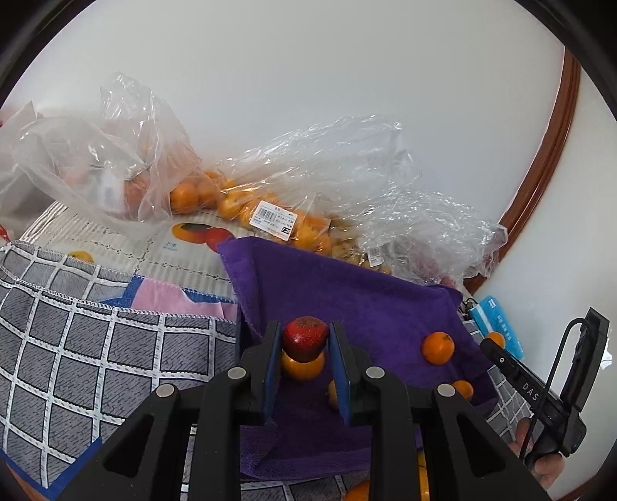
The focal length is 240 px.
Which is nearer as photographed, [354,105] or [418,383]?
[418,383]

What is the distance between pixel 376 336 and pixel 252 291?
152 mm

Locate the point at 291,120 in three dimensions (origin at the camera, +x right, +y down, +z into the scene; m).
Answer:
(-0.020, -0.223, 0.308)

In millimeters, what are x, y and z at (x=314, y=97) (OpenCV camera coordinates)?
(15, -256, 289)

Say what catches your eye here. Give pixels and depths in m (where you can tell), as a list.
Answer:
- purple towel [347,297]: 0.278 m
- small red fruit [305,337]: 0.107 m
- grey checked blanket [77,339]
- orange [302,366]

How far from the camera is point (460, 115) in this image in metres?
0.320

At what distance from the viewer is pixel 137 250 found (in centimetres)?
19.4

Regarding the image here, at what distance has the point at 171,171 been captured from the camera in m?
0.190

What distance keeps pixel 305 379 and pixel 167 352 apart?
105 mm

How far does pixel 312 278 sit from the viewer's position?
259mm

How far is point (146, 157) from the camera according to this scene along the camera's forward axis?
13.7 cm

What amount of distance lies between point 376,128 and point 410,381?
0.303m

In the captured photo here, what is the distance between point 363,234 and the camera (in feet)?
1.076

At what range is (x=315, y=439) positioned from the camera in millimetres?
137

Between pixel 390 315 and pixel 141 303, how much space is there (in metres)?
0.280

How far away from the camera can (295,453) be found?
0.405 feet

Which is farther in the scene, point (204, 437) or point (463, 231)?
point (463, 231)

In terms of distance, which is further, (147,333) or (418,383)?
(418,383)
